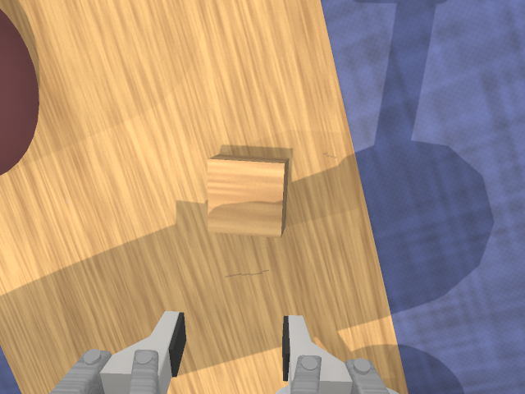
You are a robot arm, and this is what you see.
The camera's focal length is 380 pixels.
> Teleop check: in the wrist view, should I jog up or down to line up with the point at (x=4, y=127), and how far?
5 cm up
> Teleop check: in the wrist view, should I jog up or down to line up with the point at (x=107, y=158), and how far?
3 cm up
> Teleop check: in the wrist view, should I jog up or down to line up with the point at (x=440, y=47), and how far?
9 cm up
